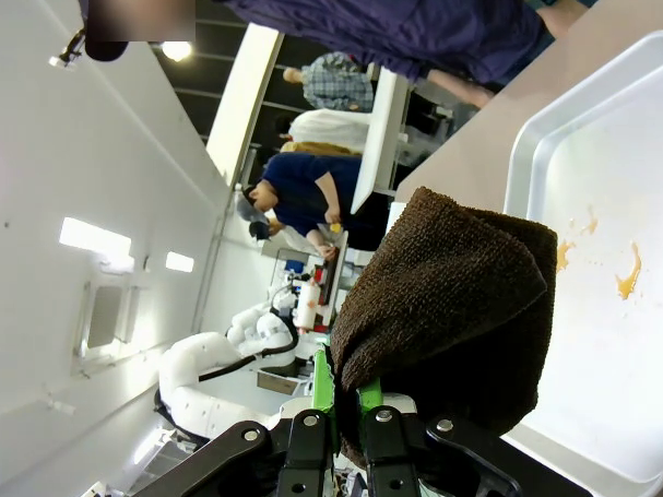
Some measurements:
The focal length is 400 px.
distance from the dark brown cloth at [452, 302] to the surface at [189, 96] is roughly 5.57 m
The range from the camera to the dark brown cloth at [452, 302] is 0.11 m.
The camera's distance to the surface at [212, 310] comes out to 5.42 m.
